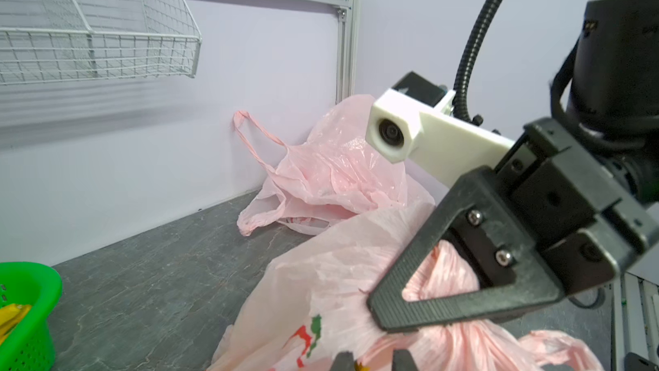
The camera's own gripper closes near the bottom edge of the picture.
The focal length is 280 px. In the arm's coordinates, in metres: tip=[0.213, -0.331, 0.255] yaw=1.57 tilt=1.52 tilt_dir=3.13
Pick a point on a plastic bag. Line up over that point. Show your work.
Plastic bag: at (460, 361)
Spot straight below the gripper: below the image
Error right in the image ≈ 0.034 m
Error up in the image ≈ 0.003 m
Image right, in the arm's axes = (cos(yaw), sin(yaw)) = (cos(1.57), sin(1.57)) = (0.001, 1.000)
Image up, in the arm's axes = (-sin(yaw), cos(yaw)) = (-1.000, 0.001)
Move = error right × image right + error up × image up = 0.034 × (0.001, 1.000) + 0.003 × (-1.000, 0.001) = (-0.003, 0.034) m
New position = tip + move = (0.213, -0.331) + (-0.003, 0.034) = (0.210, -0.297) m
Length of the move = √((-0.003)² + 0.034²) = 0.034 m
Lined up already (within 0.02 m)? 0.034 ≥ 0.02, so no
